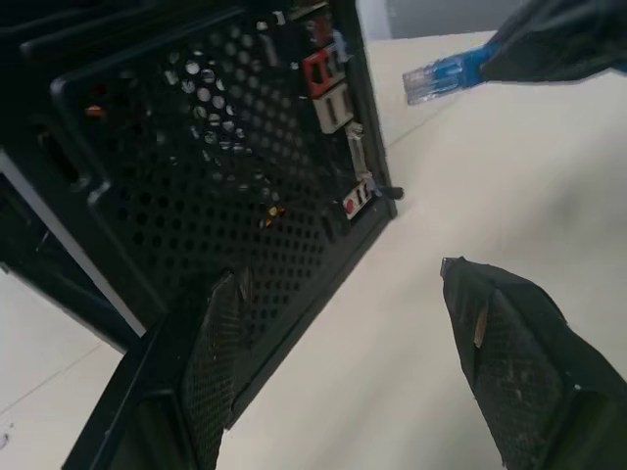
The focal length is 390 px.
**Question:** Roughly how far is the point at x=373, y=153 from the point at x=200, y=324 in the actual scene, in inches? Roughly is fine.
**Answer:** Somewhere around 8 inches.

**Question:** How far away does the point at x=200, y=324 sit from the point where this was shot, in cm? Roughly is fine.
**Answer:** I'd estimate 7 centimeters.

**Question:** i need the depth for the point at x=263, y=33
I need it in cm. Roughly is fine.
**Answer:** It's about 17 centimeters away.

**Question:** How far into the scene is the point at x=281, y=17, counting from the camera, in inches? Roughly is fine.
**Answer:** Its depth is about 7 inches.

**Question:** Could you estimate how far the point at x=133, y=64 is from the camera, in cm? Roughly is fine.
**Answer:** 12 centimeters from the camera.

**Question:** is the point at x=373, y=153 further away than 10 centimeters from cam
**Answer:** Yes

